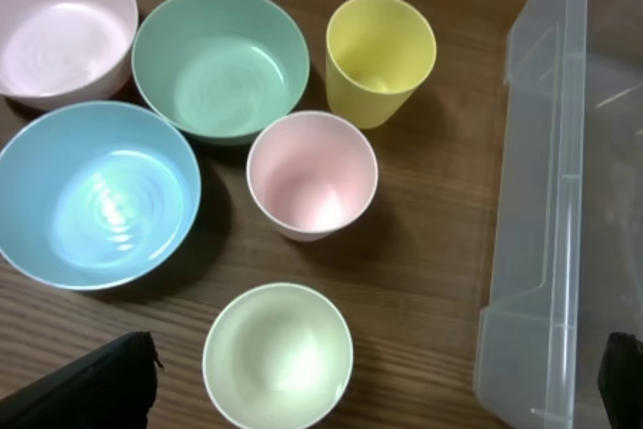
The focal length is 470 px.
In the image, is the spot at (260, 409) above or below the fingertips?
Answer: Below
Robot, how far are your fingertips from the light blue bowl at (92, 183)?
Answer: About 303 millimetres
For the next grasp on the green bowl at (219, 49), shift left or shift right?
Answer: Left
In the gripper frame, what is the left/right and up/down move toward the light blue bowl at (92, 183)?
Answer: Left by 201 millimetres, then down by 64 millimetres
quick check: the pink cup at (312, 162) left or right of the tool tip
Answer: Left
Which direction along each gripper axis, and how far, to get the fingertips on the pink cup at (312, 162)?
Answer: Left by 50 millimetres, then down by 58 millimetres, then forward by 243 millimetres
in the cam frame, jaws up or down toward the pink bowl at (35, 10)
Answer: Up
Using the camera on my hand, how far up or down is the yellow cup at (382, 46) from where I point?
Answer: Up by 14 millimetres
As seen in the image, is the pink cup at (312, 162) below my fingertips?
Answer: No
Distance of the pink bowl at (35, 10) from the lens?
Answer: About 342 millimetres
